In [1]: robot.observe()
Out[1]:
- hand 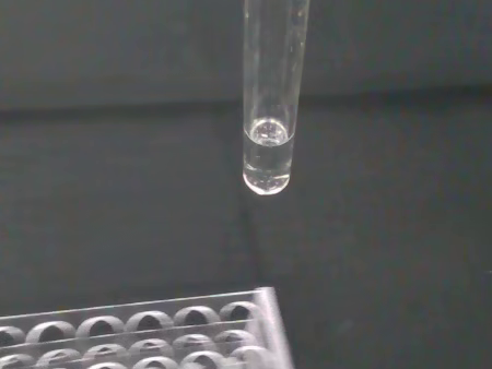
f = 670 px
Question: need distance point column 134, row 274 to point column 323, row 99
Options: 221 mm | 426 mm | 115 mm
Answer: 221 mm

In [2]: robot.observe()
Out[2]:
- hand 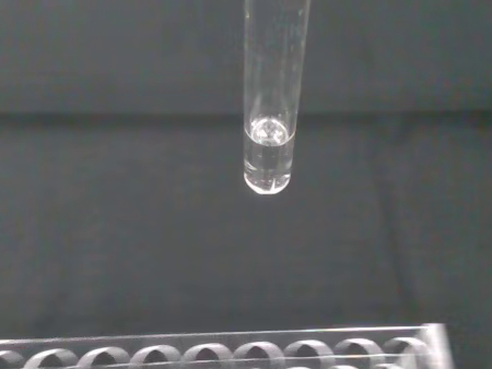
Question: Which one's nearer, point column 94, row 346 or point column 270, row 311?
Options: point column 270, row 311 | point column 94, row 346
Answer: point column 94, row 346

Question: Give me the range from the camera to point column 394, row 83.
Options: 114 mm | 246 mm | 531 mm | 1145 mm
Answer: 531 mm

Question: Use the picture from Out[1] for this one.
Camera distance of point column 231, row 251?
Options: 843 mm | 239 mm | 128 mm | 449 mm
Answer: 449 mm

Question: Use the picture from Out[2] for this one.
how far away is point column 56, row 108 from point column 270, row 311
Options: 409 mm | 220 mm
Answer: 220 mm

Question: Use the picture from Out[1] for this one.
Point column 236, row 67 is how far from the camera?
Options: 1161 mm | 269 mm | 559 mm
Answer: 559 mm

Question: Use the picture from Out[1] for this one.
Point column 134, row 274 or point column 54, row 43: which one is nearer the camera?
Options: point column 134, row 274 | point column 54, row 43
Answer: point column 134, row 274

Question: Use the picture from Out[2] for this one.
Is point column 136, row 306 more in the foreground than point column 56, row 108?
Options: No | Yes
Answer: Yes

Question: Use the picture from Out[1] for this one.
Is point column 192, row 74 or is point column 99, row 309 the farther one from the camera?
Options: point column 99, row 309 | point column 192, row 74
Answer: point column 192, row 74

